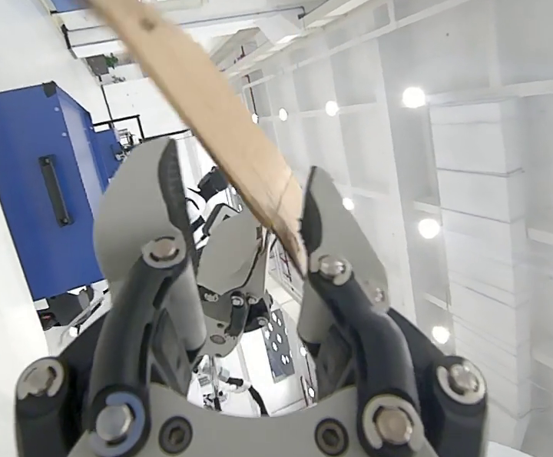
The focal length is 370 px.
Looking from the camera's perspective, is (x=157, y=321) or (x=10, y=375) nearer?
(x=157, y=321)

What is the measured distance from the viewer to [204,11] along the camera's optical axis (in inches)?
180.00

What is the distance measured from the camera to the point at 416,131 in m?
4.30

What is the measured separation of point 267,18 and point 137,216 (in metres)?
5.45

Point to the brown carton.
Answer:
[142, 33]

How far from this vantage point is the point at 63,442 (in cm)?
6.5

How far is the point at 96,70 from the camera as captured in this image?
5732 millimetres

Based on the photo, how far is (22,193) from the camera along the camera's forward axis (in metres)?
0.63

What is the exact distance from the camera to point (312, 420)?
0.224 ft

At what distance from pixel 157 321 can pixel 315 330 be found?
0.120 ft

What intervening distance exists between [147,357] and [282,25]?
551.9 centimetres

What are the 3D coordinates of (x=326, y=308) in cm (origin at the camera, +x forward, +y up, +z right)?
(8.6, -1.8, 1.1)

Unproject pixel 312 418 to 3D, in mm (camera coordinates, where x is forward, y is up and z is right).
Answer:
(68, -33, 6)

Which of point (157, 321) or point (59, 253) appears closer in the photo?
point (157, 321)

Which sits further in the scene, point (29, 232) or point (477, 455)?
point (29, 232)

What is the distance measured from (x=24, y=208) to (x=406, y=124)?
4.31 meters

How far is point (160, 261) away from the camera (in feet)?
0.29

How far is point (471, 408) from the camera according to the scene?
74 mm
